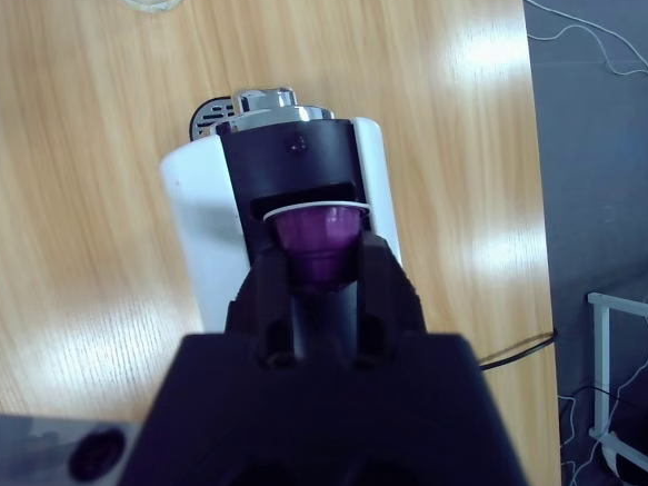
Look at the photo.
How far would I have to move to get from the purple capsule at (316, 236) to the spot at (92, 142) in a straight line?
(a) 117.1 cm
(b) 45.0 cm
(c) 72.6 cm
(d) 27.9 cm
d
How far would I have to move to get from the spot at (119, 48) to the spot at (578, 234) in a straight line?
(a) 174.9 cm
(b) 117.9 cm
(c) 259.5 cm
a
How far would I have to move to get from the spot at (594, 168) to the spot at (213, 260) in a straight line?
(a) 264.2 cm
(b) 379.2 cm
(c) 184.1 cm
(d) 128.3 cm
c
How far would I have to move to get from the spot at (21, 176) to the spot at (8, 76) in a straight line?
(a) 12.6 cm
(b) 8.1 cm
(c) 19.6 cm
b
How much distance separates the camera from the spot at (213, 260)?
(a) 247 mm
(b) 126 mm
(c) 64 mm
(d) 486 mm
b
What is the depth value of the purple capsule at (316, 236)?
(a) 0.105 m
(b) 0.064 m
a
